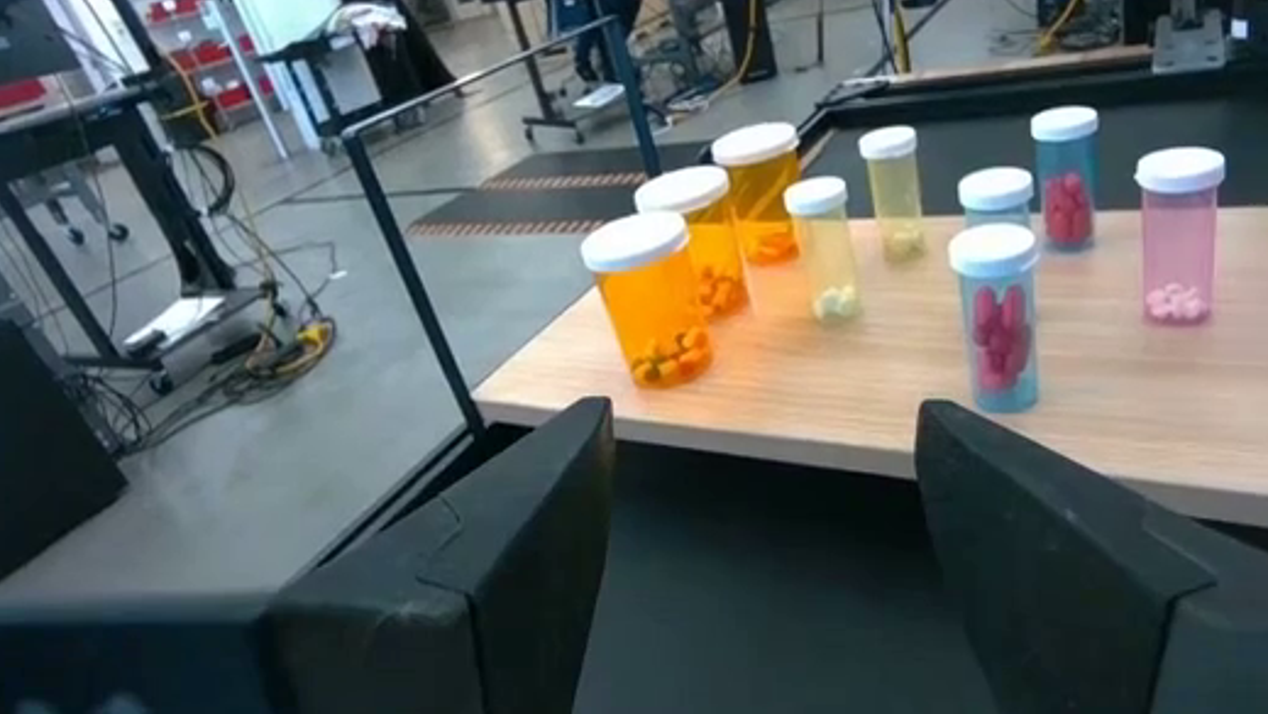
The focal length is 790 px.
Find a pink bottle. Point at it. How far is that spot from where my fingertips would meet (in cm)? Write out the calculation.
Where the fingertips would meet: at (769, 431), depth ≈ 11.0 cm
Pink bottle: at (1181, 174), depth ≈ 26.7 cm
Forward = object depth − fingertip depth = 26.7 − 11.0 = 15.7 cm
Right of the fingertips ≈ 15.5 cm
Down from the fingertips ≈ -5.9 cm
Distance = √(forward² + right² + down²) = √(15.7² + 15.5² + (-5.9)²) = 22.8 cm
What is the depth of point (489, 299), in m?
2.08
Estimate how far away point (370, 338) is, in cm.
218.8
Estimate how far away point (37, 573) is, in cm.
162.6
